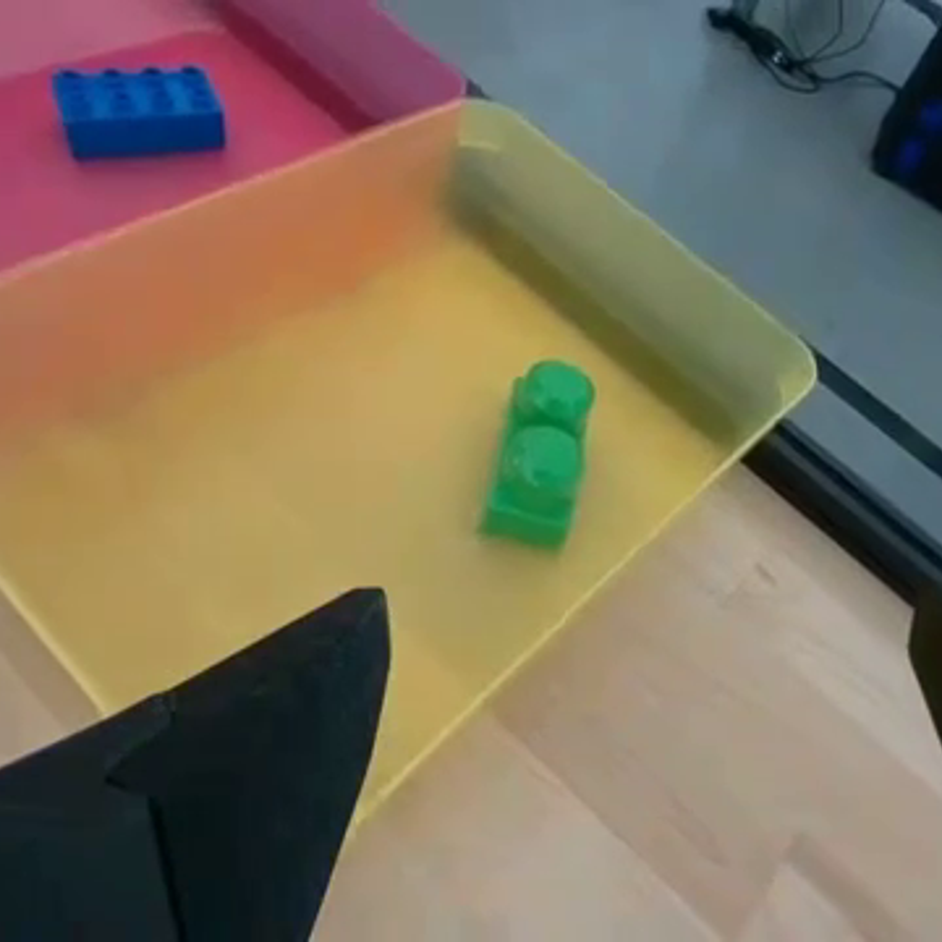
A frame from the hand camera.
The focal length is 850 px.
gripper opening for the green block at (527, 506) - 3.1 cm
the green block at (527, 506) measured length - 6.4 cm
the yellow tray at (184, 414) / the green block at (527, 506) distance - 12.8 cm
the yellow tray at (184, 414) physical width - 25.5 cm
